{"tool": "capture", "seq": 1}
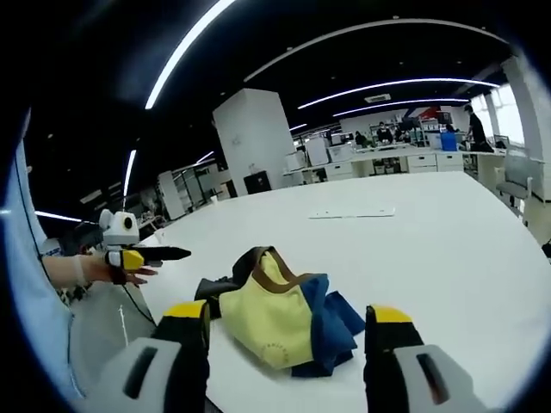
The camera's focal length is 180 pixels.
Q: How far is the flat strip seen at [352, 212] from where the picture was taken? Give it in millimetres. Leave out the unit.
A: 562
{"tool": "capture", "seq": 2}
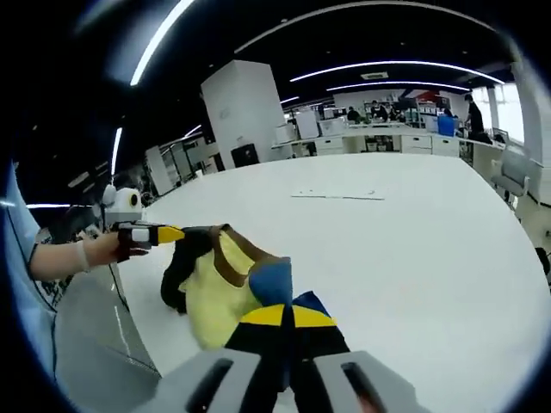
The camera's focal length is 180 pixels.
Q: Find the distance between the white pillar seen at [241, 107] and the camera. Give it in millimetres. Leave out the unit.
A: 2438
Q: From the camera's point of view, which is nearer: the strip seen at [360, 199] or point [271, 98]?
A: strip seen at [360, 199]
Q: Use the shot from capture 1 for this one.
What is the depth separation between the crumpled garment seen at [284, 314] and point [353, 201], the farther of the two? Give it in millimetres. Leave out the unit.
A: 472
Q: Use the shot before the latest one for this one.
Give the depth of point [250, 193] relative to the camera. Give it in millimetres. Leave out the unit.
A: 2980
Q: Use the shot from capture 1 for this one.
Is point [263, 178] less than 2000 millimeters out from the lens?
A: No
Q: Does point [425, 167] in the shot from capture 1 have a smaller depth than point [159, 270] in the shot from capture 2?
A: No
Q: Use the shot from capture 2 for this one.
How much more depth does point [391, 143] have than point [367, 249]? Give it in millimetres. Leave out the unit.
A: 3414
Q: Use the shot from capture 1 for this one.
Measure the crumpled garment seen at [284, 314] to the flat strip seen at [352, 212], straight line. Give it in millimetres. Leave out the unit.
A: 444
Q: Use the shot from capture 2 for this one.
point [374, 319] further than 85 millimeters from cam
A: Yes
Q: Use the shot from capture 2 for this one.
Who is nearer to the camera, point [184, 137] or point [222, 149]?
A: point [222, 149]
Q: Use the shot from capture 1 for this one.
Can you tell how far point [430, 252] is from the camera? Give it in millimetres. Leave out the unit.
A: 263
